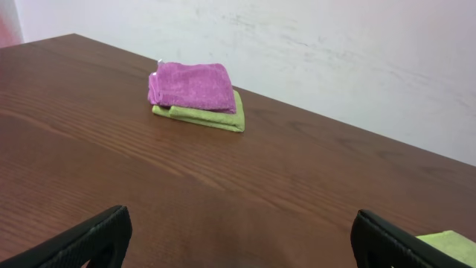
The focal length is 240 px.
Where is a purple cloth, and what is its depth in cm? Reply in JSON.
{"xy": [186, 85], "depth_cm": 44.0}
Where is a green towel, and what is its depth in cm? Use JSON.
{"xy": [225, 121], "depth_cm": 44.1}
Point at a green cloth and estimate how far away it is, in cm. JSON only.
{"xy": [447, 241], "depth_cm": 35.4}
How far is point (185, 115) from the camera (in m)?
0.422
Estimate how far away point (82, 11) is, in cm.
65.2
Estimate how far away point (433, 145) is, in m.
0.624
